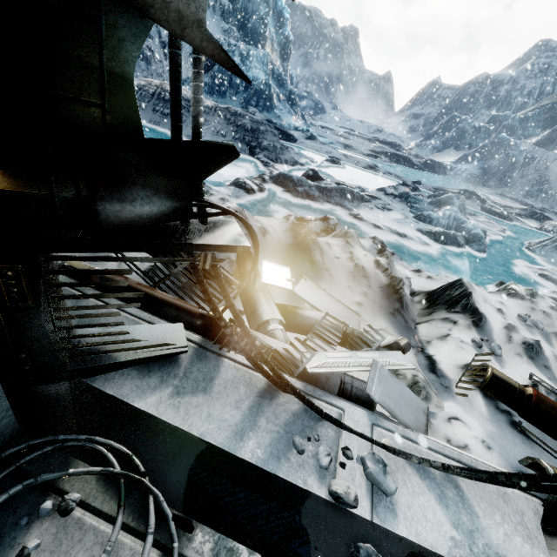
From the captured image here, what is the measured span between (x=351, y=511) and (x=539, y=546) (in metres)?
1.05

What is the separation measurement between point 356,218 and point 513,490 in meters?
8.27

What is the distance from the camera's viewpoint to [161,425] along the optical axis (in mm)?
1436

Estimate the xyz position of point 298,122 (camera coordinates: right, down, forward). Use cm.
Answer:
(190, -1513, 2697)

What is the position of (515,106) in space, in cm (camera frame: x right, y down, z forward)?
(6163, -4467, 7238)

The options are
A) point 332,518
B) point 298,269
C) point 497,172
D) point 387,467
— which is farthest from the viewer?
point 497,172

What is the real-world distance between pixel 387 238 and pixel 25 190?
29.3 ft

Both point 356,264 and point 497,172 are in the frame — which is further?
point 497,172

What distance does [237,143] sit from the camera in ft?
41.6

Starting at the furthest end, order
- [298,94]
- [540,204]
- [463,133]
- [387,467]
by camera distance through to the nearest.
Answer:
1. [298,94]
2. [463,133]
3. [540,204]
4. [387,467]

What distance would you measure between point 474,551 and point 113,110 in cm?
253

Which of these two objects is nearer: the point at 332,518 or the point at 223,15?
the point at 332,518

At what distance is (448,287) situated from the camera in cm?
416

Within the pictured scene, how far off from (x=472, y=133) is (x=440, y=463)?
59.2 meters

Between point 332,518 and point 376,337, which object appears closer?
point 332,518

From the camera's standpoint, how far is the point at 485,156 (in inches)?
1398

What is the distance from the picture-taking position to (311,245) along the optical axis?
416 cm

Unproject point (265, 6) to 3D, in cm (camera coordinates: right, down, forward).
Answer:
(-160, -3448, 3531)

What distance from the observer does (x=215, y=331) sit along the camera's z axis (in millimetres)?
2039

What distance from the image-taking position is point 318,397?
1837 mm

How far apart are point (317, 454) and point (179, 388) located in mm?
852

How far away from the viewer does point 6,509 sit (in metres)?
1.05

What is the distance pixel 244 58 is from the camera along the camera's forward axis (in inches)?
966
